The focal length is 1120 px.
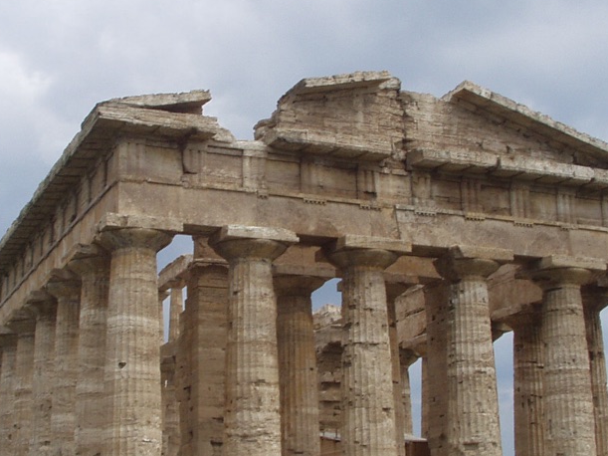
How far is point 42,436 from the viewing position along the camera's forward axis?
102 ft

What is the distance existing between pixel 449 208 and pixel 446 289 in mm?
2288

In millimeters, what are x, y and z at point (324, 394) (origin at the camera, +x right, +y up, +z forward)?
(808, -6453, 43144)

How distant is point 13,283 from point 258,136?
12.6 metres

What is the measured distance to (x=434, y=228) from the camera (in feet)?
97.2

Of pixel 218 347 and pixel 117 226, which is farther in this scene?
pixel 218 347

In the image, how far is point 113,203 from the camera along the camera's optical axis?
2628cm

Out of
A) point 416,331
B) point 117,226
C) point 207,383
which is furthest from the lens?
point 416,331

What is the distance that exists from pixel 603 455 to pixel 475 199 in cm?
966

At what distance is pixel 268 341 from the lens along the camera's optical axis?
26.6m

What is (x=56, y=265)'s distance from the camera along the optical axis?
30642 millimetres

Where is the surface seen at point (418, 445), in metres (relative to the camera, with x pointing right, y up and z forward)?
(4.31, -8.19, 42.01)

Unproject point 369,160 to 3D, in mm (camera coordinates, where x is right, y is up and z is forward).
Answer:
(1703, 1744, 29146)

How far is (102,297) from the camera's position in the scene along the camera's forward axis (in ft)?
93.0

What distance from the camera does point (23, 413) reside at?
113 ft

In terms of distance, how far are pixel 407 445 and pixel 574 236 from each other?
12608 millimetres

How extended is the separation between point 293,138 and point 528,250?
7.57 m

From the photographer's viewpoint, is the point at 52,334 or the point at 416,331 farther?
the point at 416,331

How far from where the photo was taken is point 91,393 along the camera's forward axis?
27.5 m

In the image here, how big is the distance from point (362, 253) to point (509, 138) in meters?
6.25

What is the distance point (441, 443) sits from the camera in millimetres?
34076

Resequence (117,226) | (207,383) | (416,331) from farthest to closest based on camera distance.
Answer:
(416,331) → (207,383) → (117,226)

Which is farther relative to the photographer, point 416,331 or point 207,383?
point 416,331
